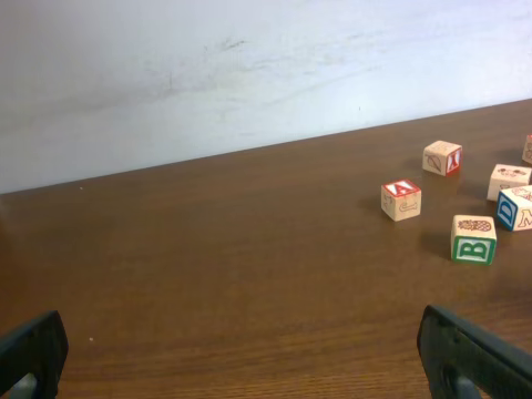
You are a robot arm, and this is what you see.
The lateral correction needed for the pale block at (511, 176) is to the right.
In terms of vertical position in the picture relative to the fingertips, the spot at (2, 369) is further down.
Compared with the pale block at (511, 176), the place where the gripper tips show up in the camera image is lower.
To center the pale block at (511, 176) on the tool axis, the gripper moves 10.6 in to the right and 2.5 in down.
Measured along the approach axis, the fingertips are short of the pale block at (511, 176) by 10.3 in.
